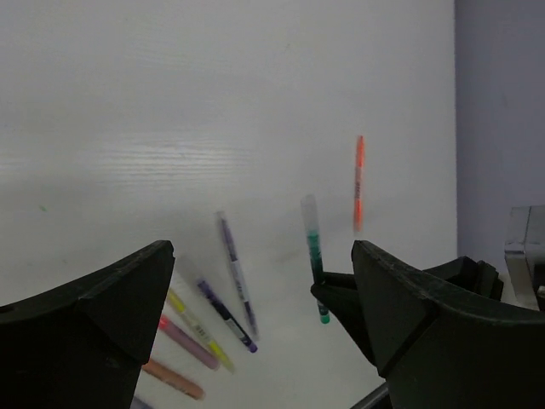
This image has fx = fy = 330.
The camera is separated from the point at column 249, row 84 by 35.6 centimeters.
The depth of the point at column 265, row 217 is 37.6 centimeters.
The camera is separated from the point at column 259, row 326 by 37.7 centimeters.
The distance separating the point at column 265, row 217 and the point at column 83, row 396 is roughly 29.9 centimeters.
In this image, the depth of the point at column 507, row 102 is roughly 63.7 centimeters.
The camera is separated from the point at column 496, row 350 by 5.3 centimeters.
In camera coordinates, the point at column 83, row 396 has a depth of 8.2 centimeters.
